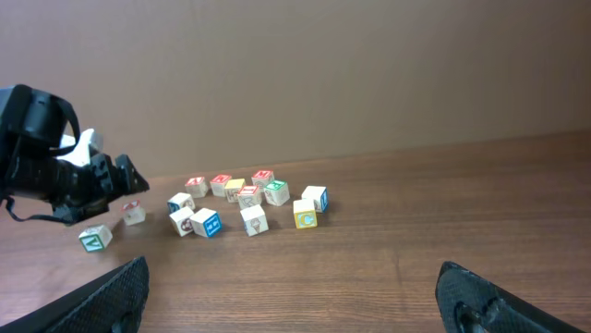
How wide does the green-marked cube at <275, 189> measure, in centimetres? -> 4.0
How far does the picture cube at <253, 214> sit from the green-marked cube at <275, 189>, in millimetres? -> 72
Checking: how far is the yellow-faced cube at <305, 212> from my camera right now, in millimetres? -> 419
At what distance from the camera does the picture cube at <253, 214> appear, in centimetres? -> 43.2
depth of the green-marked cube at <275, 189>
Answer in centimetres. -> 49.0
